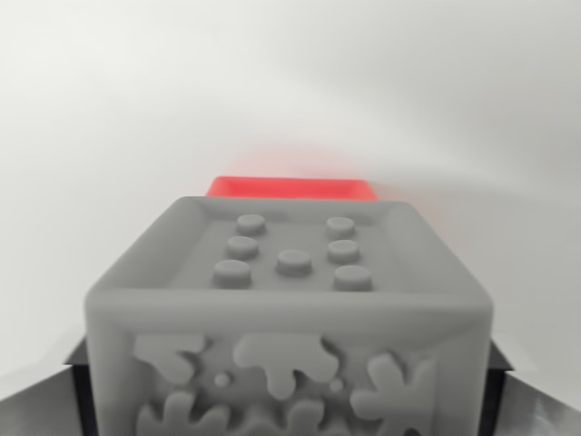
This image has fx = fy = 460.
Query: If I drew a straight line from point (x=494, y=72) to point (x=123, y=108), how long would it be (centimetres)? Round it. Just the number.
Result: 13
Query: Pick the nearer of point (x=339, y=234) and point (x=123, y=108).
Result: point (x=339, y=234)
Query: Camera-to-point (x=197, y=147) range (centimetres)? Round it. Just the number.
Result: 16
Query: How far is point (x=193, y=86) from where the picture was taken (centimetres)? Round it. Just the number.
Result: 16
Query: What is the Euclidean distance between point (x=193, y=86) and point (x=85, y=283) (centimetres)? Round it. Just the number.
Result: 9
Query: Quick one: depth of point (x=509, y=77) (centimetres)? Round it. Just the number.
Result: 15
